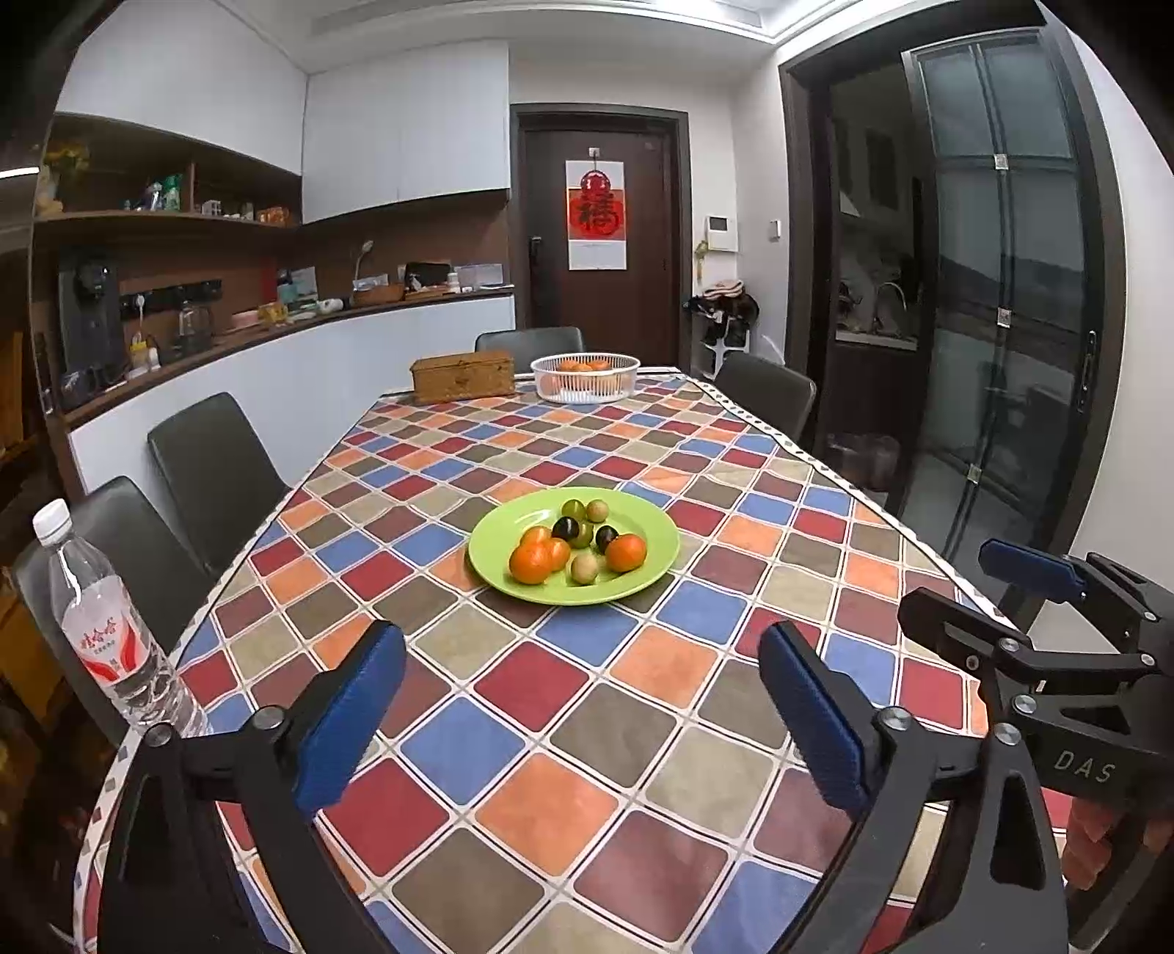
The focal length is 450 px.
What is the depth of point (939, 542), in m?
1.201
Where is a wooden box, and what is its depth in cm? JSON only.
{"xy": [463, 376], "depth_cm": 103.0}
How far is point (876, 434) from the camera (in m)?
2.145
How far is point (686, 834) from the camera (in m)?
0.206
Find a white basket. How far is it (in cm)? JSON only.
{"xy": [585, 379], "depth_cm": 93.1}
